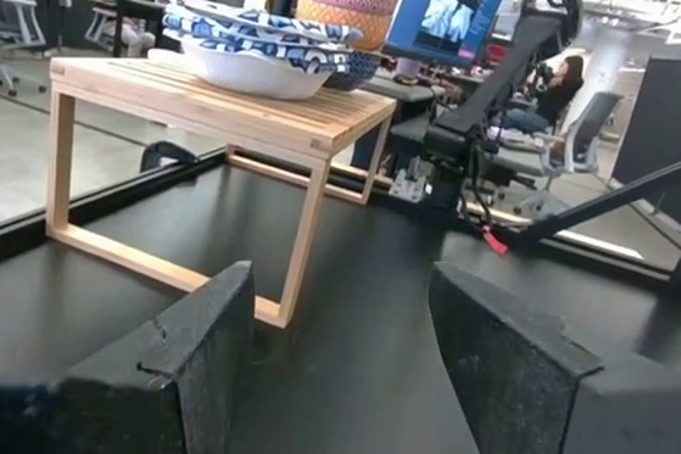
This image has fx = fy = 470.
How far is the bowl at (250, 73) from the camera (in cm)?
42.7
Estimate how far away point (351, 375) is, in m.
0.358
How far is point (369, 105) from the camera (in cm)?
55.0
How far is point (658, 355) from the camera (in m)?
0.485
